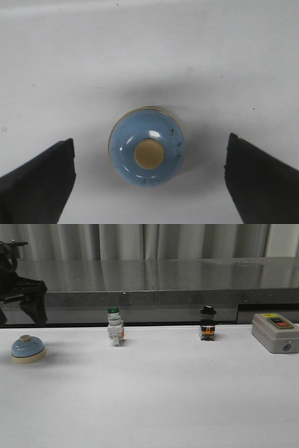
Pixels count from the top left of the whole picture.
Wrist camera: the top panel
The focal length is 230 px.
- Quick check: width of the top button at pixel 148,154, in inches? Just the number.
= 0.8
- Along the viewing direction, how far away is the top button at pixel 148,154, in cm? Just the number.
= 15.5
